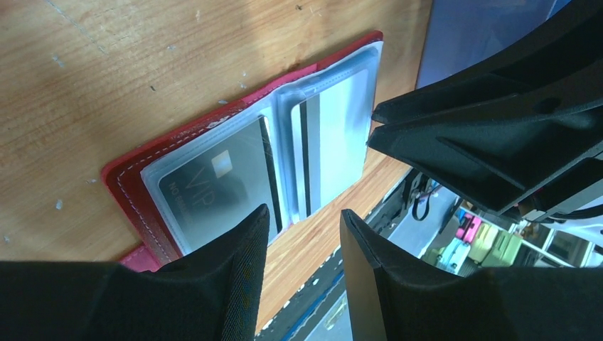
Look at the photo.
In the picture, would the dark card at x=213, y=186 be moved right or left to get to the pale grey-blue card at x=340, y=131?
a: left
b: right
b
Is the pale grey-blue card at x=340, y=131 down or up from the dark card at x=213, y=186, going by the image?
a: up
b: down
a
